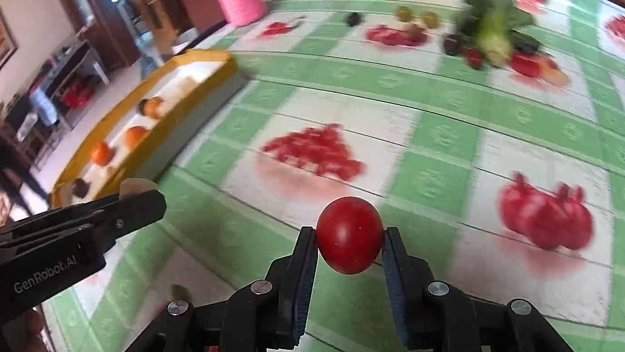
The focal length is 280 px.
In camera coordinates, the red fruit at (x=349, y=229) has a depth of 10.4 centimetres.
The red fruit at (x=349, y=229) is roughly 2.7 centimetres across.
